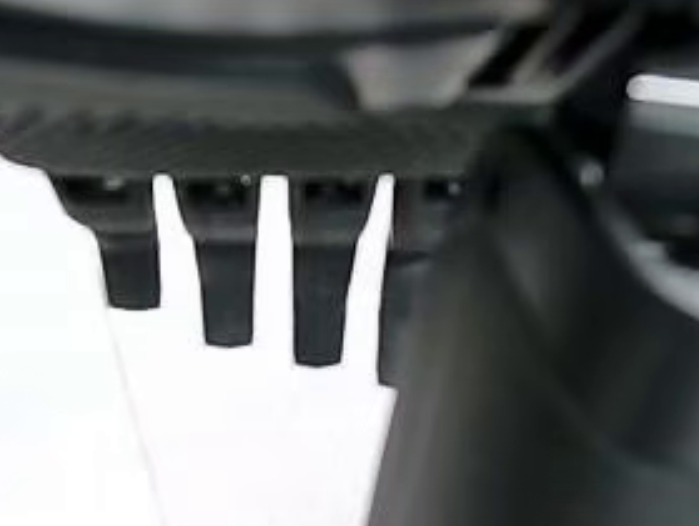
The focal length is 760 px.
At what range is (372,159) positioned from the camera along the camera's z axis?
72mm

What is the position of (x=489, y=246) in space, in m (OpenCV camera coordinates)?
(0.011, -0.001, 0.065)

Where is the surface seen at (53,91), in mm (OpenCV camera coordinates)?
(-22, -13, 58)

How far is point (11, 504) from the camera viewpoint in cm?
56.7

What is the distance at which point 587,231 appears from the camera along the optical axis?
0.057 m

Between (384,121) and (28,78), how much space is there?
0.027 meters

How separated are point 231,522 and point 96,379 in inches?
7.31

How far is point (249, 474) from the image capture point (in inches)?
27.30

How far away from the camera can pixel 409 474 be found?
0.073 metres

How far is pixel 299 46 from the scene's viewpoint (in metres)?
0.054

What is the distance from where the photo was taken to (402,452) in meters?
0.075

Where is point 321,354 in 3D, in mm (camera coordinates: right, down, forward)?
(-5, 16, 133)

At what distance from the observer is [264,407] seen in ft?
2.355

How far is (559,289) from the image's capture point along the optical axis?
59 mm

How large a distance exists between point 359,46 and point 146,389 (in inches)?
25.25

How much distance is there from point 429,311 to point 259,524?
2.187ft

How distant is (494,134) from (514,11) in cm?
1.2

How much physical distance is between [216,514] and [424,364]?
648 millimetres
